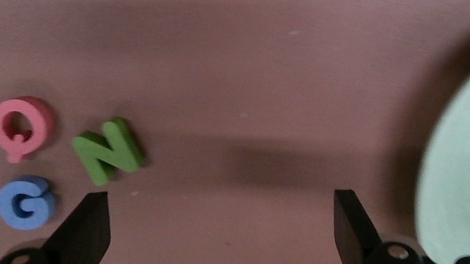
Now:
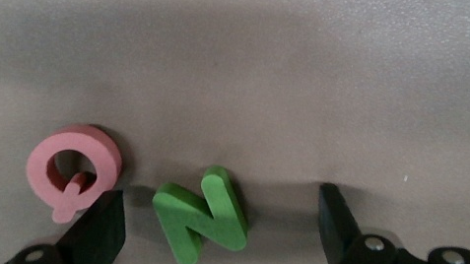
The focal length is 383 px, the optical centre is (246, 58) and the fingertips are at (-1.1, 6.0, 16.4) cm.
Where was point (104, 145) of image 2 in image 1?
[39, 109]
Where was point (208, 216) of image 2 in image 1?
[110, 149]
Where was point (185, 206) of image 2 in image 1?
[94, 144]
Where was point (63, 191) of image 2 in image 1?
[13, 140]
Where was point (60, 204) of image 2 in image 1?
[11, 149]
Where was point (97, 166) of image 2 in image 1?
[33, 123]
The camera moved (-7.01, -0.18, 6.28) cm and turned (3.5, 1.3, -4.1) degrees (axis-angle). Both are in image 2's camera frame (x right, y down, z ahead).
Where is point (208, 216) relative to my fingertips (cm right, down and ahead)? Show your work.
In image 1: (110, 149)
Lens distortion: small
Without the rotation = (110, 149) rotated by (-3.5, -1.3, 4.1) degrees = (91, 164)
Shift in x = 91 − 208 = -117 px
Pixels from centre = 91 − 246 = -155 px
Depth = (focal length × move right − pixels from centre × move ahead) / shift = (383 × (-7.01) − (-155) × 6.28) / (-117) = (-2684.83 − (-973.4)) / (-117) = -1711.43 / (-117) = 14.6 cm
Right of the camera = (x − centre x) × depth / focal length = (208 − 246) × 14.6 / 383 = -1.4 cm
Down from the camera = (y − centre y) × depth / focal length = (216 − 58) × 14.6 / 383 = 6.0 cm
Offset = (right, down, depth) − fingertips = (-1.4, 6.0, 14.6) − (-1.1, 6.0, 16.4) = (-0.3, 0.0, -1.8) cm
Would closing now pinch that exact spot? yes
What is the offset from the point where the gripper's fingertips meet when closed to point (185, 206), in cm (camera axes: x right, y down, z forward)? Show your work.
In image 1: (94, 144)
Lens distortion: small
Without the rotation = (94, 144) rotated by (-3.5, -1.3, 4.1) degrees = (75, 158)
Shift in x = 75 − 185 = -110 px
Pixels from centre = 75 − 246 = -171 px
Depth = (focal length × move right − pixels from centre × move ahead) / shift = (383 × (-7.01) − (-171) × 6.28) / (-110) = (-2684.83 − (-1073.88)) / (-110) = -1610.95 / (-110) = 14.6 cm
Right of the camera = (x − centre x) × depth / focal length = (185 − 246) × 14.6 / 383 = -2.3 cm
Down from the camera = (y − centre y) × depth / focal length = (206 − 58) × 14.6 / 383 = 5.6 cm
Offset = (right, down, depth) − fingertips = (-2.3, 5.6, 14.6) − (-1.1, 6.0, 16.4) = (-1.2, -0.4, -1.8) cm
Would closing now pinch that exact spot? yes
